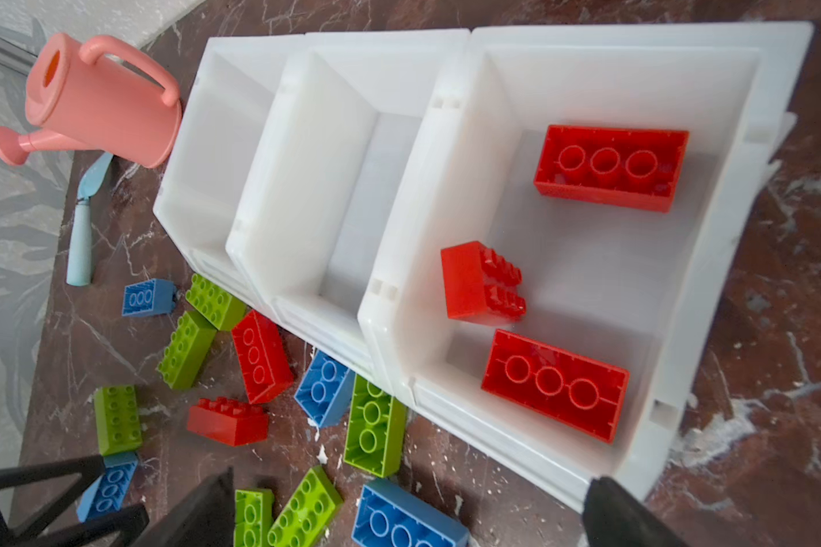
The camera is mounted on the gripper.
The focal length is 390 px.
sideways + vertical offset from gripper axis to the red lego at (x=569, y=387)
Right: 82 millimetres; down: 43 millimetres
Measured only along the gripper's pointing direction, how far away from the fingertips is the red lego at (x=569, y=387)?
81 millimetres
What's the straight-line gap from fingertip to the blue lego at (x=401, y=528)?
160 millimetres
